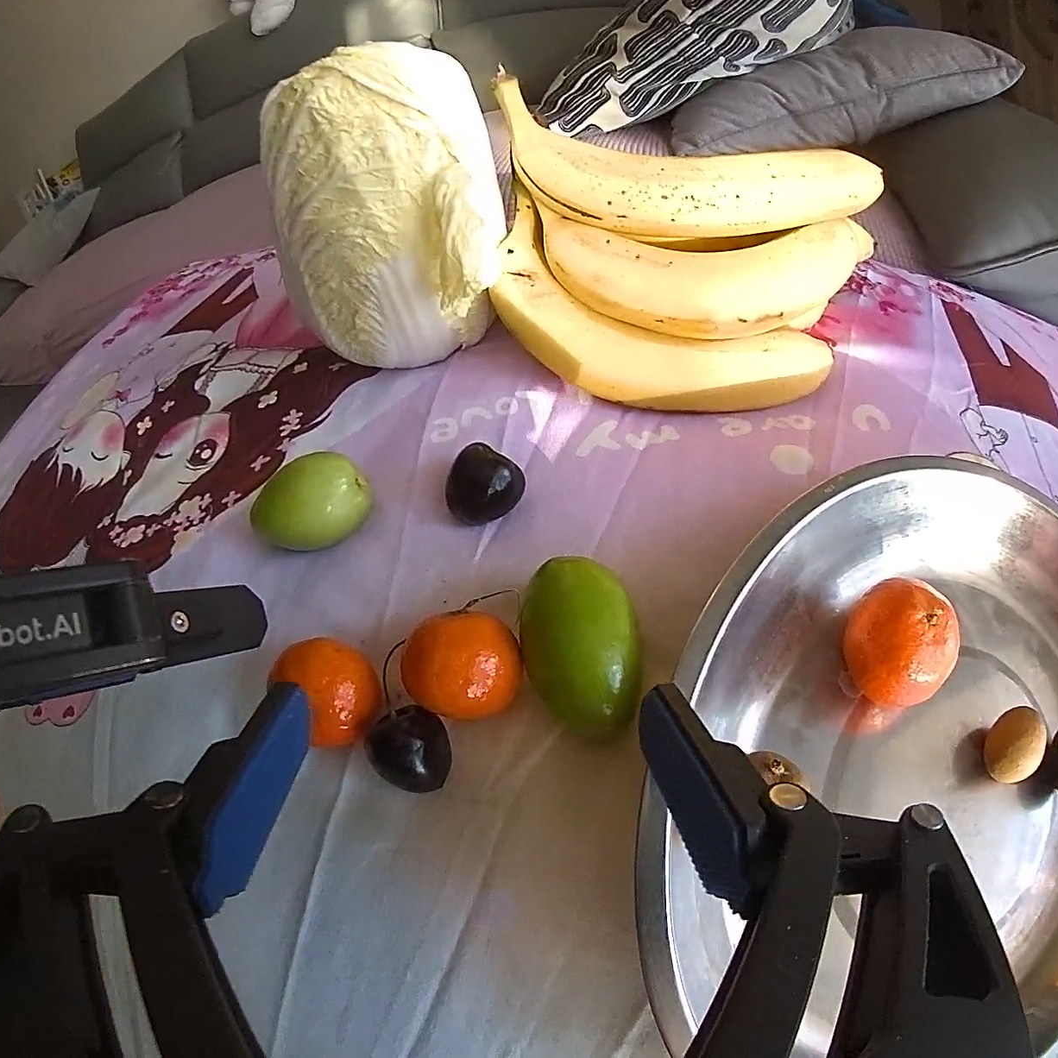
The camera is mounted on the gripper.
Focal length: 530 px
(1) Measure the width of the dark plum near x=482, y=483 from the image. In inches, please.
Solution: A grasp on the dark plum near x=482, y=483 requires a jaw opening of about 1.1 inches.
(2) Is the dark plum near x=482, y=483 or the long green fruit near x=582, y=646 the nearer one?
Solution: Of the dark plum near x=482, y=483 and the long green fruit near x=582, y=646, the camera is closer to the long green fruit.
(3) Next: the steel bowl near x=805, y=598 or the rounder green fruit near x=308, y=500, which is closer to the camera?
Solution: Of the steel bowl near x=805, y=598 and the rounder green fruit near x=308, y=500, the camera is closer to the steel bowl.
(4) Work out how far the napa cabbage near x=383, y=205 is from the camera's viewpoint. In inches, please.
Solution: The depth of the napa cabbage near x=383, y=205 is 6.8 inches.
